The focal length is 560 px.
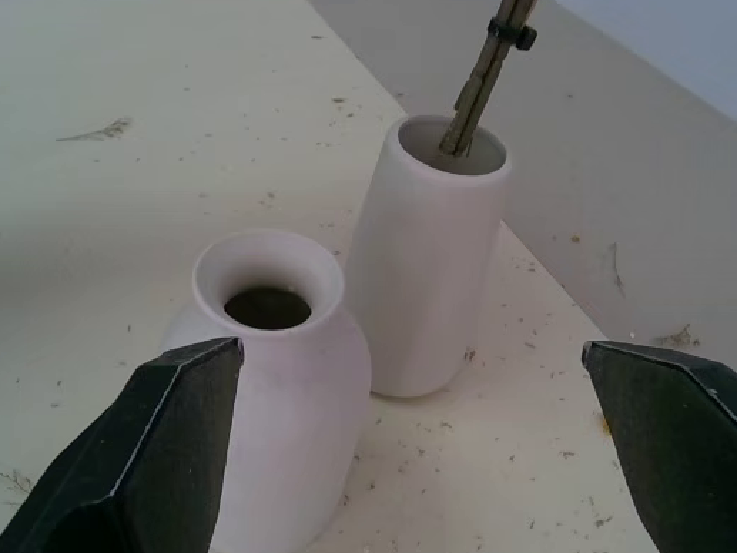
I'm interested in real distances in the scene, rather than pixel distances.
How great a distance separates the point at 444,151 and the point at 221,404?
19.8 centimetres

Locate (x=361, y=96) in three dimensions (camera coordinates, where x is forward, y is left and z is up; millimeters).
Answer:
(561, 7, 177)

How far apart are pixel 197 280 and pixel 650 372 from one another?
0.130 metres

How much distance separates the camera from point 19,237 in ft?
1.163

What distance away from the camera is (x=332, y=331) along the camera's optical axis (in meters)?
0.178

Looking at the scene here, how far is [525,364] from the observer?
35.0 centimetres

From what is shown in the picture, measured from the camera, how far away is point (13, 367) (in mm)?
288

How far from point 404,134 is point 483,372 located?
0.512 feet

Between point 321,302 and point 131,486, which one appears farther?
point 321,302

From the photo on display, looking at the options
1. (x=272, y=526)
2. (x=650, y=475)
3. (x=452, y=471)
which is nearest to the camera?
(x=650, y=475)

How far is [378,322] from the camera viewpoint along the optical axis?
279mm

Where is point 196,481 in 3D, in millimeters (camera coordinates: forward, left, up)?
(78, 24, -29)

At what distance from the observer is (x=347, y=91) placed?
564 millimetres

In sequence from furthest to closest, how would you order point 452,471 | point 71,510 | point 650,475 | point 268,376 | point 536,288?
point 536,288, point 452,471, point 268,376, point 650,475, point 71,510

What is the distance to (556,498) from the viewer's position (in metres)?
0.288

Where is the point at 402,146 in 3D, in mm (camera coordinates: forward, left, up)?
(262, -16, 60)

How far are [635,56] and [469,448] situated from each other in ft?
2.254

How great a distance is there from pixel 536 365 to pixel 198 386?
30.1 centimetres

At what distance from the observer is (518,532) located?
0.271 metres

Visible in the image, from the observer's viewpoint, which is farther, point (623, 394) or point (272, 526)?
point (272, 526)

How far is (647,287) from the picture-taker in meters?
0.422

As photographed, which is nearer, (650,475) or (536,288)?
(650,475)

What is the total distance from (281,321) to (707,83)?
0.644 meters
